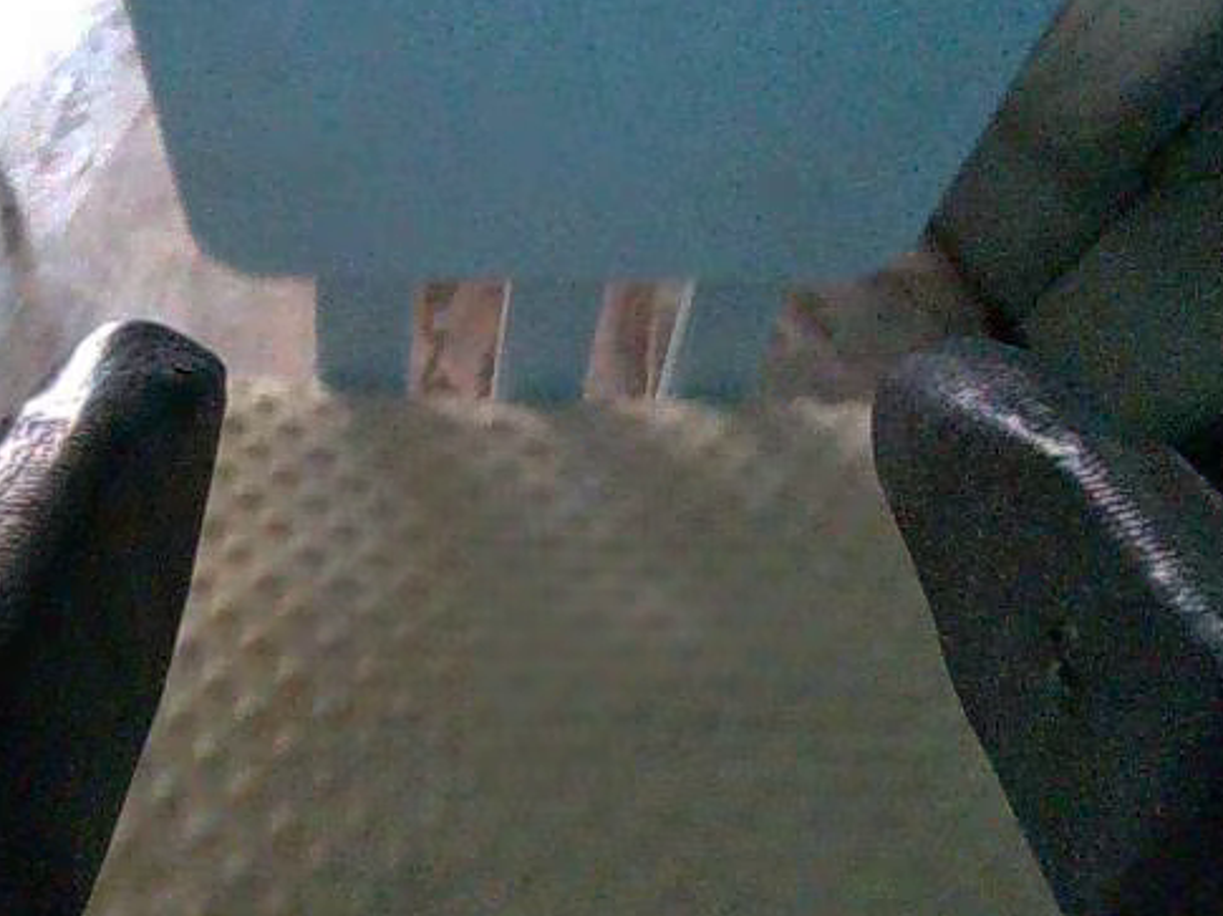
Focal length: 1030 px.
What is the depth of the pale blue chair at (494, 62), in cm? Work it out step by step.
Actual size: about 35.2 cm
Edges: (126, 7), (979, 135)
Size in the image = sqrt((979 - 126)^2 + (135 - 7)^2) = 863 px
Depth = focal length * actual size / size in the image = 1030 * 35.2 / 863 = 42.0 cm
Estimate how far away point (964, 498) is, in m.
0.087
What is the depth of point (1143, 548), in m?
0.066
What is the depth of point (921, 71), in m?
0.419
